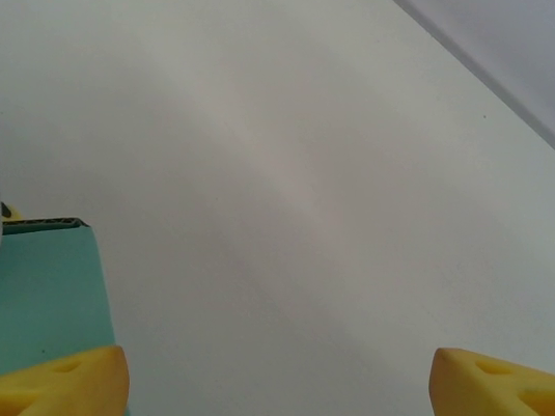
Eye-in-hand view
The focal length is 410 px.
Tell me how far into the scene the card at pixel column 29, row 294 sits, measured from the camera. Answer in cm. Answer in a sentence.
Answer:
The distance from the camera to the card at pixel column 29, row 294 is 10.0cm.
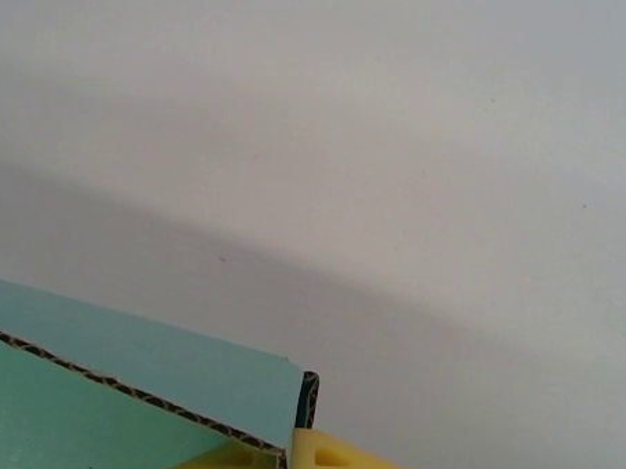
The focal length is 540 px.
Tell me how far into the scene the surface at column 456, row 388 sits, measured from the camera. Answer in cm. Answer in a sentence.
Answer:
The distance from the camera to the surface at column 456, row 388 is 20.5cm.
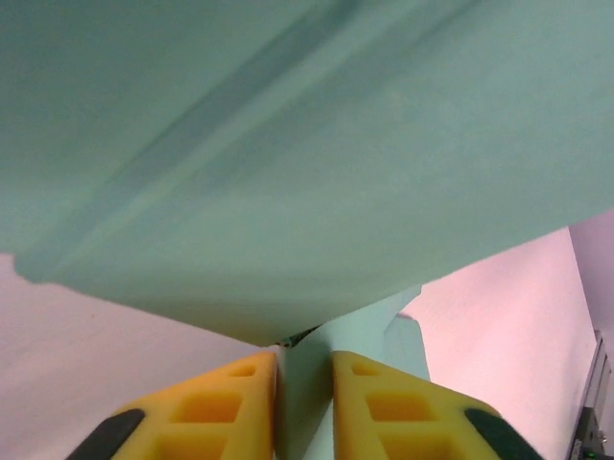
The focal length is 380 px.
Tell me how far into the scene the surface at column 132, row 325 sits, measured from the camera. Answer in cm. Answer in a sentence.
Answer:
The distance from the camera to the surface at column 132, row 325 is 12.7cm.
